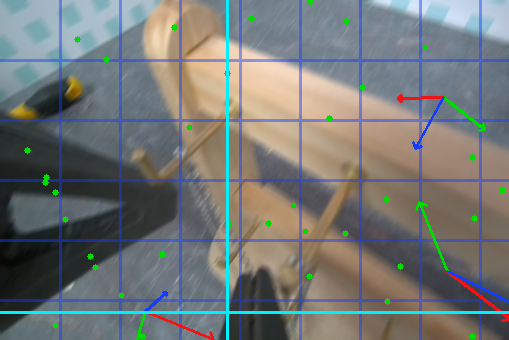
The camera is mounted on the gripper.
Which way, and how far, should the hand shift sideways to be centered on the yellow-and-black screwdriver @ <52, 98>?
Approximately 11.0 inches to the left.
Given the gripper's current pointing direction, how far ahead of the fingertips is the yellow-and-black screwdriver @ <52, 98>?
That'd be 10.8 inches.
